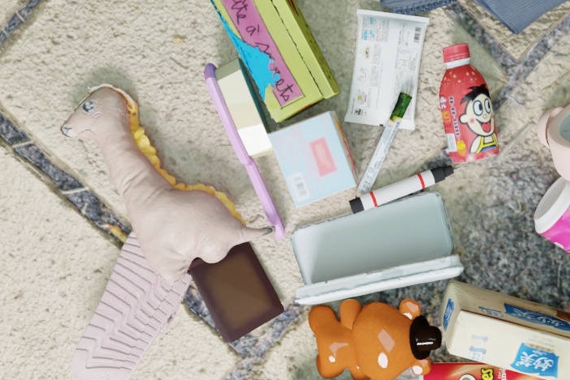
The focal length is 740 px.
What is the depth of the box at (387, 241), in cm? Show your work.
Edge pixels: (295, 298), (459, 257)
Physical size ≈ 20.8 cm
Apparent size = √((459 - 295)² + (298 - 257)²) = 169 px
Depth = focal length × physical size / apparent size = 740 × 20.8 / 169 = 91.1 cm
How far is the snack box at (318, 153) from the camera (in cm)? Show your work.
Edge pixels: (301, 121), (328, 196)
Physical size ≈ 9.6 cm
Apparent size = √((328 - 301)² + (196 - 121)²) = 80 px
Depth = focal length × physical size / apparent size = 740 × 9.6 / 80 = 88.8 cm
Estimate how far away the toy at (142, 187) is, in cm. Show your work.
Edge pixels: (69, 115), (221, 259)
Physical size ≈ 25.7 cm
Apparent size = √((221 - 69)² + (259 - 115)²) = 209 px
Depth = focal length × physical size / apparent size = 740 × 25.7 / 209 = 91.0 cm
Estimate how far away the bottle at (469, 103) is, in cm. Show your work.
Edge pixels: (454, 45), (475, 161)
Physical size ≈ 14.2 cm
Apparent size = √((475 - 454)² + (161 - 45)²) = 118 px
Depth = focal length × physical size / apparent size = 740 × 14.2 / 118 = 89.1 cm
